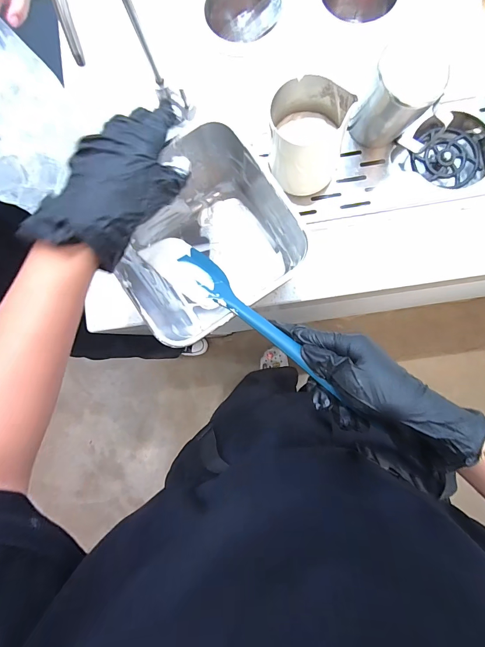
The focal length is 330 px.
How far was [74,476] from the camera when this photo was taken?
1210mm

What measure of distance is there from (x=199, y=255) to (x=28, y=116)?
0.197 metres

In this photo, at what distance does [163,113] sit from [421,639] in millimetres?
411

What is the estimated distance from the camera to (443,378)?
1146 mm

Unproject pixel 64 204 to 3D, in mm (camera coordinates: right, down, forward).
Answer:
(-118, -80, 223)

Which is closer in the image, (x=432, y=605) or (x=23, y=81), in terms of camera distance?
(x=432, y=605)

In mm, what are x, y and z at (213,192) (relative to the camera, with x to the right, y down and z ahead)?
(-39, -178, 448)

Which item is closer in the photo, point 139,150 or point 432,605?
point 432,605

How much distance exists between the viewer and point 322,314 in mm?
1182

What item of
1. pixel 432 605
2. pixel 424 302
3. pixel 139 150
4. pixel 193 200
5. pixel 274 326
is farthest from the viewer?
pixel 424 302

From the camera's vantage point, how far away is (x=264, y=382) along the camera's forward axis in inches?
25.95

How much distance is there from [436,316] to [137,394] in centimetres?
108.6

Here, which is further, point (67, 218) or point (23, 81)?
point (23, 81)

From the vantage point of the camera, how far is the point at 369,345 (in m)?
0.267

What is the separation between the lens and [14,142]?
30.7 cm

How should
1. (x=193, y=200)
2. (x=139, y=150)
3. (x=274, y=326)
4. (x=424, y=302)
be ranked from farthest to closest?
(x=424, y=302) → (x=193, y=200) → (x=274, y=326) → (x=139, y=150)

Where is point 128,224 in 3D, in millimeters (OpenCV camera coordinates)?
(-83, -73, 244)

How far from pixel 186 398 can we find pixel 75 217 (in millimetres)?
1056

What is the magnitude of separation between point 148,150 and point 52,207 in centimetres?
8.3

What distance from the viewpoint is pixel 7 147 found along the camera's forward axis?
30.6 centimetres

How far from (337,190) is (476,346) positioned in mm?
991

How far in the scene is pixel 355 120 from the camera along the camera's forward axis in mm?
428

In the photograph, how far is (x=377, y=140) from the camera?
0.432m
